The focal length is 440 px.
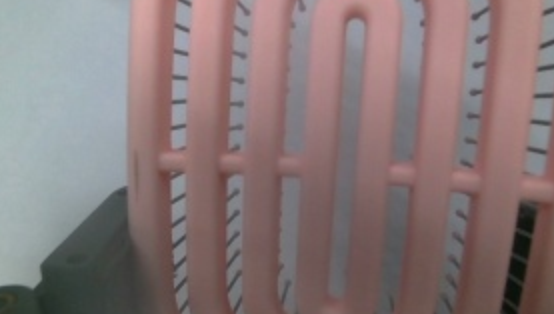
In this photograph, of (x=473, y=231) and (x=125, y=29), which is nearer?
(x=473, y=231)

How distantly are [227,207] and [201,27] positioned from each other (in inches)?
1.17

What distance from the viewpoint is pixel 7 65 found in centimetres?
16.2

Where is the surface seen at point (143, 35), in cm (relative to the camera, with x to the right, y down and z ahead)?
(-2.2, -2.0, 7.2)

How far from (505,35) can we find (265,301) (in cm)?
5.6

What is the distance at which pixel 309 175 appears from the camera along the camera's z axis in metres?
0.068

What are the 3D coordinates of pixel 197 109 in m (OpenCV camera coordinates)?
(-0.013, -0.008, 0.070)

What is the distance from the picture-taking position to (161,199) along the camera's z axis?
7.3 centimetres

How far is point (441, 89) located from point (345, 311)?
0.127ft

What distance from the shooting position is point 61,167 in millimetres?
155

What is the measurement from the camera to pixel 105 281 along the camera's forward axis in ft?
0.220

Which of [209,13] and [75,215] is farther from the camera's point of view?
[75,215]

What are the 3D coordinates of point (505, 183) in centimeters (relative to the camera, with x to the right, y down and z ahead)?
(3.5, 0.4, 6.5)

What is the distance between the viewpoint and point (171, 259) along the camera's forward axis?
3.00 inches

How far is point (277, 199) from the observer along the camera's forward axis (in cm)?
6.9

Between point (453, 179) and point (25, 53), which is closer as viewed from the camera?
point (453, 179)

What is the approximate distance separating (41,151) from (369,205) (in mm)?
133

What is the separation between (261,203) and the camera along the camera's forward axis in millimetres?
69

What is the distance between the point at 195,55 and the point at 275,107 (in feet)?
0.050

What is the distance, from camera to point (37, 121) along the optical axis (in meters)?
0.158
